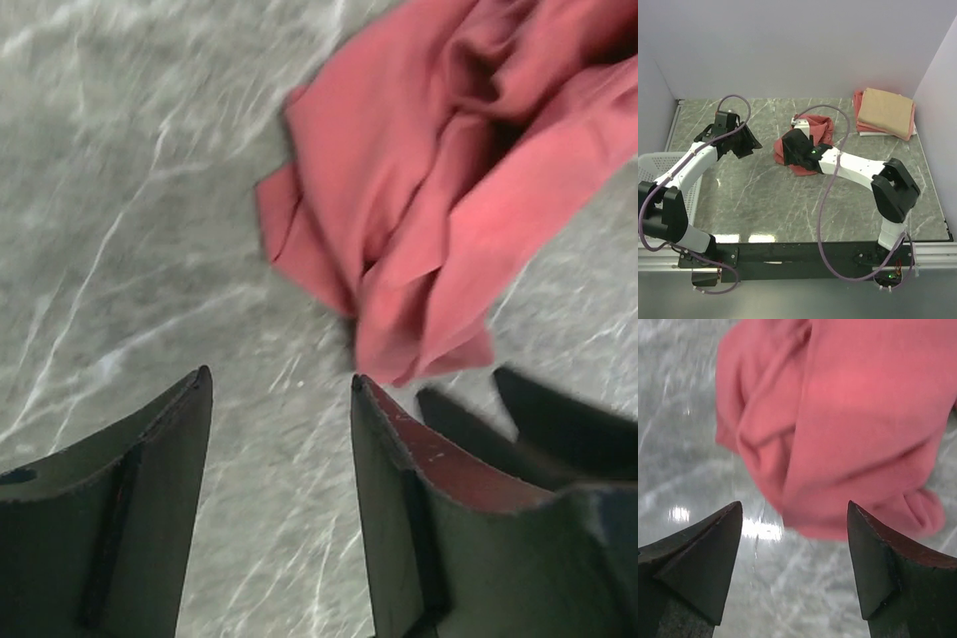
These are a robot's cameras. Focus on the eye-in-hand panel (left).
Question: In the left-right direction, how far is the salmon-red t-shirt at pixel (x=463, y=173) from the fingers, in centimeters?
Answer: right by 9 centimeters

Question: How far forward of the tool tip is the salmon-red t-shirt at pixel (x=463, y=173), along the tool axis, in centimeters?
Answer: roughly 15 centimeters

